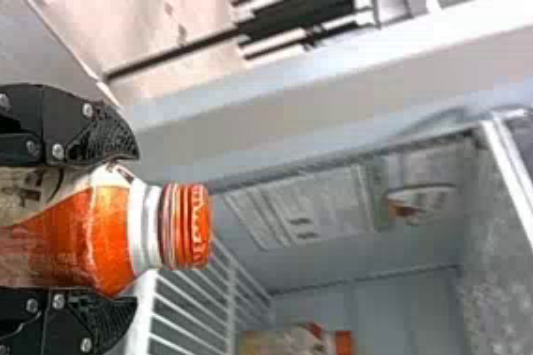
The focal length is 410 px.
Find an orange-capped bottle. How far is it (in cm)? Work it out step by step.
Position in the image: (45, 226)
Edge pixels: (68, 169), (68, 284)
Size in pixels = 284 − 169 = 115 px
Actual size ≈ 4.0 cm
Depth = focal length × actual size / size in pixels = 410 × 4.0 / 115 = 14.3 cm
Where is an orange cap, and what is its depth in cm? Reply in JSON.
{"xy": [344, 342], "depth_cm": 44.1}
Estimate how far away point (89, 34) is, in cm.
119.8
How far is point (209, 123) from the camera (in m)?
0.332
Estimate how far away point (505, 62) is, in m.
0.288
